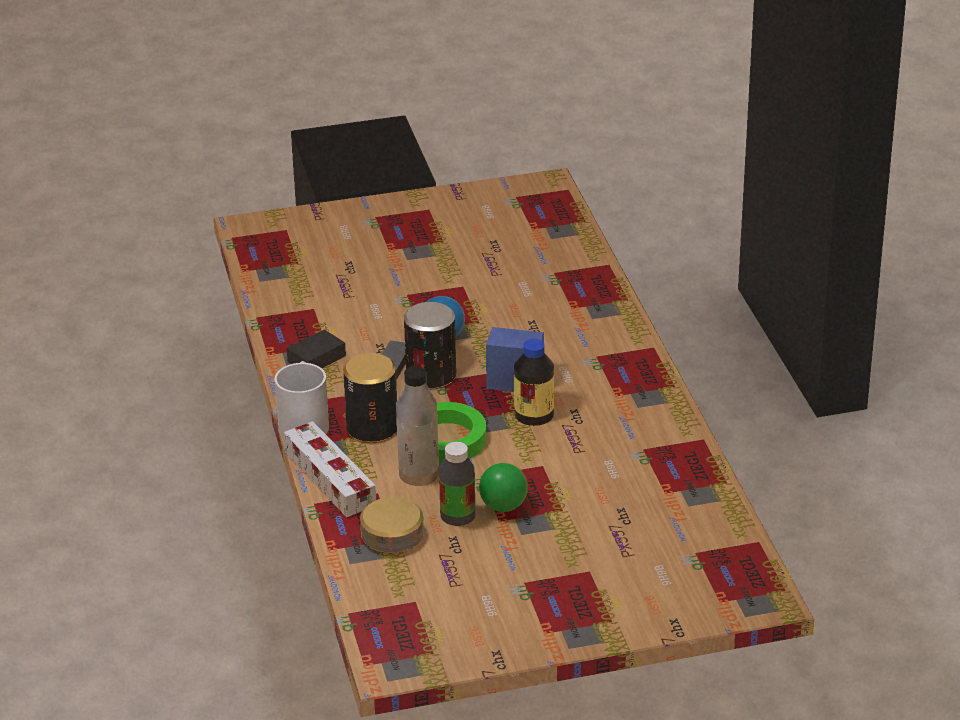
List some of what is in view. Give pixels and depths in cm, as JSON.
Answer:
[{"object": "mug", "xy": [301, 396], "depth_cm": 340.7}]

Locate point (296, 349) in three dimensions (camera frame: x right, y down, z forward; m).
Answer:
(-0.272, -0.016, 3.600)

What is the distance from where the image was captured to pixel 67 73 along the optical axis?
5896 mm

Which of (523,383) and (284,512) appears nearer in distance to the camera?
(523,383)

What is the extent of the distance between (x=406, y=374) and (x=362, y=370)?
0.444 feet

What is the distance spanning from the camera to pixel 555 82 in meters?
5.822

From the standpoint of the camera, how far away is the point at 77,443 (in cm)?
467.4

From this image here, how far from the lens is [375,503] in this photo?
3283 mm

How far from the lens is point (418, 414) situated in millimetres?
3300

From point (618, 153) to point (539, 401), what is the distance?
216.6cm

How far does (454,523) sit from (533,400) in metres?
0.254

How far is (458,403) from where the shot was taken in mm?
3486

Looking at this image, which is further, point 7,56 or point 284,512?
point 7,56

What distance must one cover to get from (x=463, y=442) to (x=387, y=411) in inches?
4.61

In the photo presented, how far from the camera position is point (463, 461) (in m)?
3.251

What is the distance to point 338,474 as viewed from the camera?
10.936 ft

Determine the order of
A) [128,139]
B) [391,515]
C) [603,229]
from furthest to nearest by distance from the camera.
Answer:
[128,139] > [603,229] > [391,515]

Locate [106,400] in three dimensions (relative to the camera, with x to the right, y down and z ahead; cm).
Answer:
(-73.7, 8.0, 478.8)
